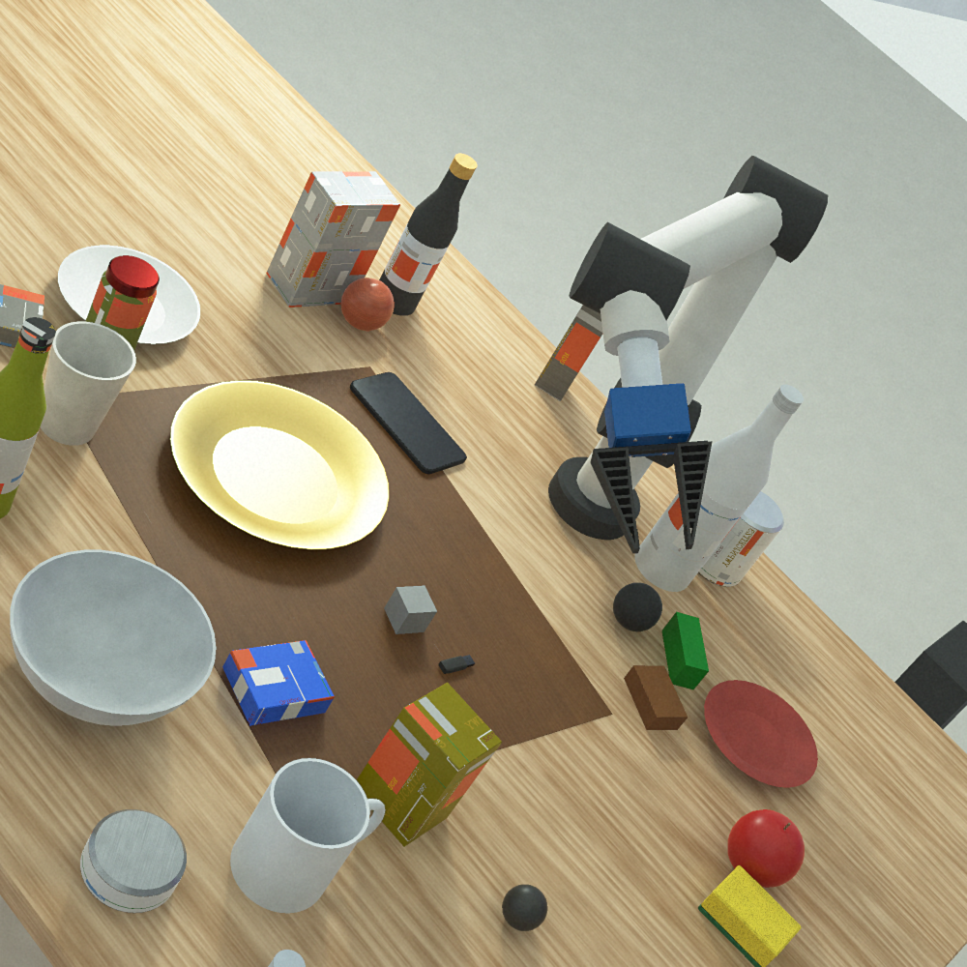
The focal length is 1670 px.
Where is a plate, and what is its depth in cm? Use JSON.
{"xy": [279, 464], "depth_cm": 187.1}
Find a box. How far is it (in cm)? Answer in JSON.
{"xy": [332, 236], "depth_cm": 202.6}
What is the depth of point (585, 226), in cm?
422.0
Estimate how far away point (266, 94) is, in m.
2.419
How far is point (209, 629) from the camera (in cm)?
157.0
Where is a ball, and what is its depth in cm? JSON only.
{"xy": [524, 907], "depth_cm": 154.3}
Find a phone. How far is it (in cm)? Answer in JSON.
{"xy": [408, 423], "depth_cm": 201.4}
